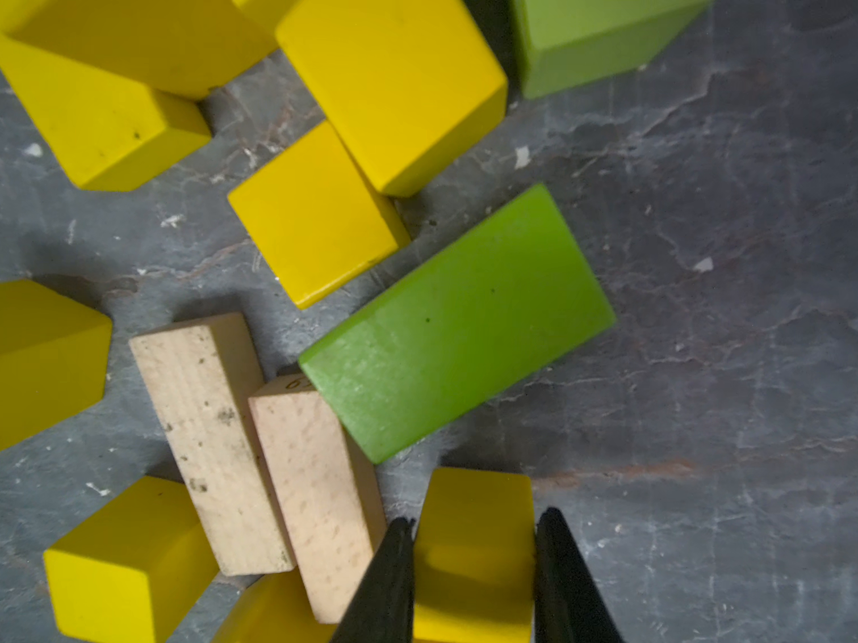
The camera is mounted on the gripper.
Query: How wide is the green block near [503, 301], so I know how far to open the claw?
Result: 3.0 cm
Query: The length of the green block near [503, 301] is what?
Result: 6.1 cm
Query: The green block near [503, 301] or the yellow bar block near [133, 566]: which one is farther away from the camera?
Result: the yellow bar block
